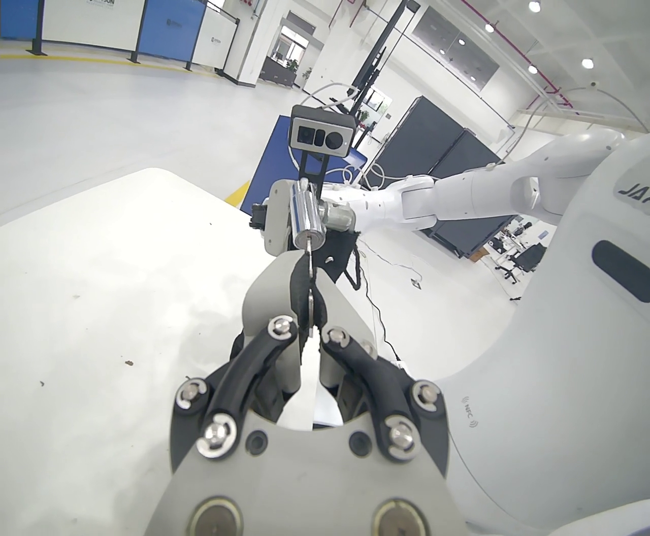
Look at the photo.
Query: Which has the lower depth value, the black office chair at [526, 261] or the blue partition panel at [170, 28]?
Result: The blue partition panel
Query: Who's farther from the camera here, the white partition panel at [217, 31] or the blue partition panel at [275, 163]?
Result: The white partition panel
